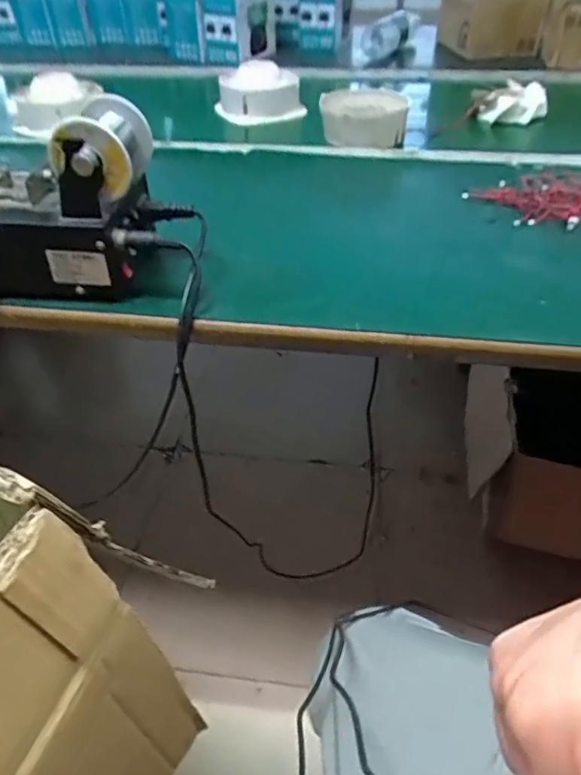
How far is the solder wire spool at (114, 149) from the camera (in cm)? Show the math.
Edges: (100, 94), (58, 178)
Actual span: about 7.6 cm
Span in the image = sqrt((100 - 58)^2 + (178 - 94)^2) = 94 px
Focal length: about 550 px
Distance = focal length * actual span / span in the image = 550 * 7.6 / 94 = 44.5 cm
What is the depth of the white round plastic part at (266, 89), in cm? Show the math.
Edges: (214, 106), (305, 107)
Actual span: about 14.5 cm
Span in the image = sqrt((305 - 214)^2 + (107 - 106)^2) = 91 px
Distance = focal length * actual span / span in the image = 550 * 14.5 / 91 = 87.6 cm
